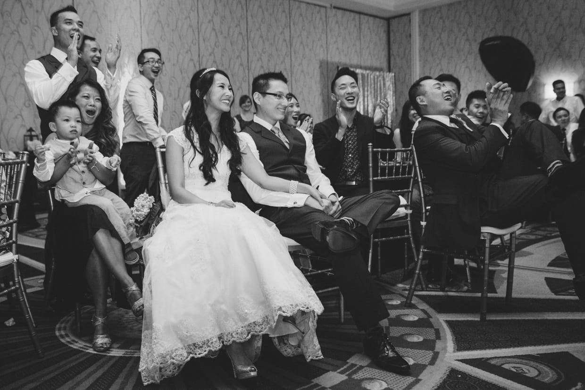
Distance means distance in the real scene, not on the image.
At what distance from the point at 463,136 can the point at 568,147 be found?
4.08 metres

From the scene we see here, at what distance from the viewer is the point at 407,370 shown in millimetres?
1883

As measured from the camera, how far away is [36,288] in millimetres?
3238

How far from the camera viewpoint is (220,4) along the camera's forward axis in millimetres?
7723

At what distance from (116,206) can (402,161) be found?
175 centimetres

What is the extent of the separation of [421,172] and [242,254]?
137 cm

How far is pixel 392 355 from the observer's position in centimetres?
192

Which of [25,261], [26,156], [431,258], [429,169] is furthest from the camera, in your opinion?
[25,261]

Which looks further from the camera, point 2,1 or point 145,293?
point 2,1

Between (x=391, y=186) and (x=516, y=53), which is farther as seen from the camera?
(x=516, y=53)

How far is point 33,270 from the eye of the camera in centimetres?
375

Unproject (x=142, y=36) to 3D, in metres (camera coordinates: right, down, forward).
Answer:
(-2.11, -2.24, 6.95)

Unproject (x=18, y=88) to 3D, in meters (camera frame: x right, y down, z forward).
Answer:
(-3.48, -1.36, 6.28)

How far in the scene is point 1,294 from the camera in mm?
2066

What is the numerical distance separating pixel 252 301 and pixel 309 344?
0.99ft

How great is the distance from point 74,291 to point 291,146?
50.3 inches

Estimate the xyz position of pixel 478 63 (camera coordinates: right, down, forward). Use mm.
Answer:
(3443, -2435, 9133)

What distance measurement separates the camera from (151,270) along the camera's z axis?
1829 millimetres

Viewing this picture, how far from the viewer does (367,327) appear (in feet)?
6.50

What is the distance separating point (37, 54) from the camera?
20.7ft

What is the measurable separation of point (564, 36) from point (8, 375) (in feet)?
29.6

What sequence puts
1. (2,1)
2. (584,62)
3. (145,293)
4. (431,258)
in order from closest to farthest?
(145,293), (431,258), (2,1), (584,62)

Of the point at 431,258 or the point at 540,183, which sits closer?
the point at 540,183
